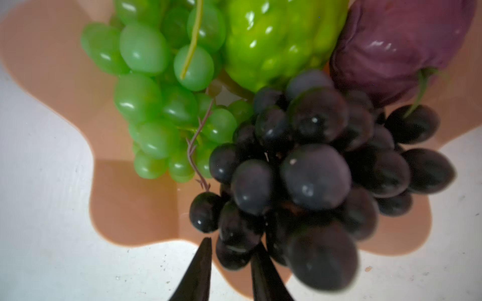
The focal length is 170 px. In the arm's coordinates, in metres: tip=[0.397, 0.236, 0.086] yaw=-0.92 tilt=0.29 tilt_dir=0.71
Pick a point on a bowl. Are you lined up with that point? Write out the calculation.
Bowl: at (139, 209)
Where the gripper would land: (231, 191)
Gap right in the picture ≈ -0.061 m
Gap up in the picture ≈ 0.009 m, after correcting for the viewing angle (in raw pixels, the point is below the landing spot)
Picture right, in the arm's axes = (cos(yaw), sin(yaw)) = (cos(-0.92), sin(-0.92)) = (0.606, -0.796)
Picture up, in the arm's axes = (-sin(yaw), cos(yaw)) = (0.796, 0.606)
Move = gap right × picture right + gap up × picture up = -0.061 × (0.606, -0.796) + 0.009 × (0.796, 0.606) = (-0.030, 0.054) m
New position = tip + move = (0.397, 0.236) + (-0.030, 0.054) = (0.367, 0.290) m
Length of the move = √((-0.030)² + 0.054²) = 0.062 m
Lined up (within 0.02 m)? 0.062 ≥ 0.02, so no
